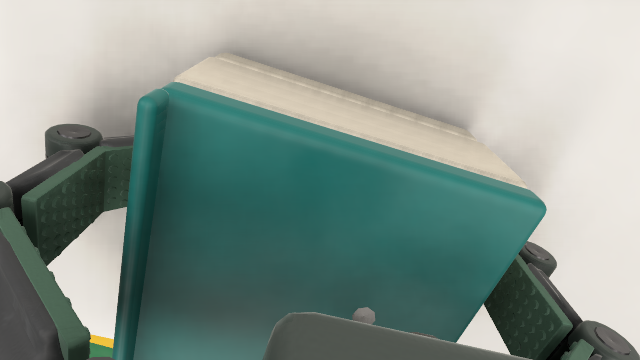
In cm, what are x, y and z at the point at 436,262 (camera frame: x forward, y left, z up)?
(10.2, -3.2, -2.2)

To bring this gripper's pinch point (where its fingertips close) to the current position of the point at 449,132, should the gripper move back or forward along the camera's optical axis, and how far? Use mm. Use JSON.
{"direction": "back", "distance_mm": 38}

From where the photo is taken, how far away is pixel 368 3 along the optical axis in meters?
0.127

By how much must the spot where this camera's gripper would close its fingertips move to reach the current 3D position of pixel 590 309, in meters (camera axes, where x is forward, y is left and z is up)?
(0.018, -0.139, -0.066)

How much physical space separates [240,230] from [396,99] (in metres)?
0.080

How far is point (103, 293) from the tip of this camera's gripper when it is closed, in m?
0.121

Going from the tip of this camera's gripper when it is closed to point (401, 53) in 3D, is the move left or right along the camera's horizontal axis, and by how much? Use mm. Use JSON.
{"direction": "right", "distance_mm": 31}

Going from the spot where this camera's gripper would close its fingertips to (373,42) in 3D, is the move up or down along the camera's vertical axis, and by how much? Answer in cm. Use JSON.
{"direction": "up", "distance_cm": 4.8}

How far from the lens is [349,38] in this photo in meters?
0.132

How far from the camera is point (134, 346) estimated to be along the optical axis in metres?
0.116

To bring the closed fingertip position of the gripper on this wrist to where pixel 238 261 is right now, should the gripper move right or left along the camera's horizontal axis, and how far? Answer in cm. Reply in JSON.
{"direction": "left", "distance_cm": 2.0}

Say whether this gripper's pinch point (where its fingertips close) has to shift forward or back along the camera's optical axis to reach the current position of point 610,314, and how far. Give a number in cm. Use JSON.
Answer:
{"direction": "forward", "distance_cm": 1.9}

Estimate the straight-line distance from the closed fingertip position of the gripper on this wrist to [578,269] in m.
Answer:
0.133

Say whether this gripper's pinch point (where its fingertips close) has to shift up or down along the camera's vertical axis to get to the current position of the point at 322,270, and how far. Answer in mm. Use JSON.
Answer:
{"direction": "down", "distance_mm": 26}

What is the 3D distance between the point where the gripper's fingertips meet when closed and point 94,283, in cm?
12.1

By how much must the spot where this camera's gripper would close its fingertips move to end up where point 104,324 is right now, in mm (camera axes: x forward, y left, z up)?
(24, 111, -76)

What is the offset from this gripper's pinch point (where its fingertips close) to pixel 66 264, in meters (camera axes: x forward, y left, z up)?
(0.006, 0.119, -0.041)

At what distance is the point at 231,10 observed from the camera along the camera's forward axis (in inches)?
5.06

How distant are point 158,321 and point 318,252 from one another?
54mm

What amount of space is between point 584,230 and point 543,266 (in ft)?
0.168
